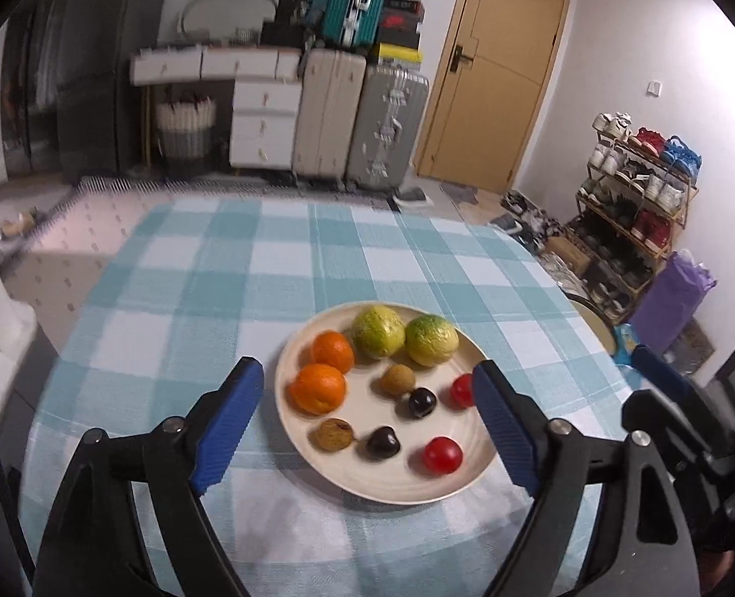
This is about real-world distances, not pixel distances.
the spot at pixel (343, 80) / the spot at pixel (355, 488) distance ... 190.1 centimetres
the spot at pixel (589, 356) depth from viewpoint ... 40.9 centimetres
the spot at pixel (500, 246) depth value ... 62.0 centimetres
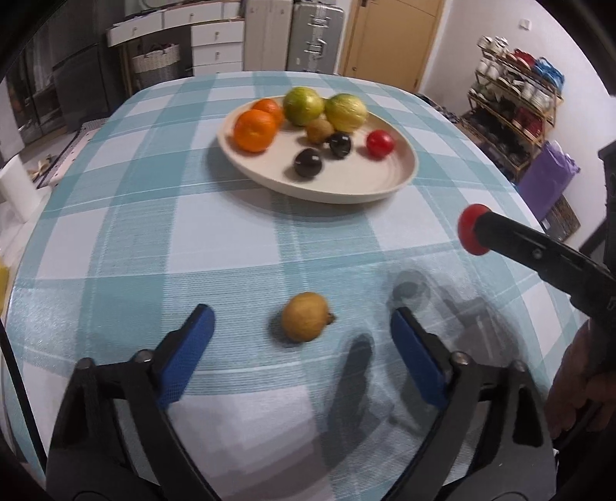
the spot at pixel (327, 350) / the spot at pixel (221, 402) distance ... 7.2 centimetres
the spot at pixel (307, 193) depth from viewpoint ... 17.7 centimetres
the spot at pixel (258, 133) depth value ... 21.6 centimetres
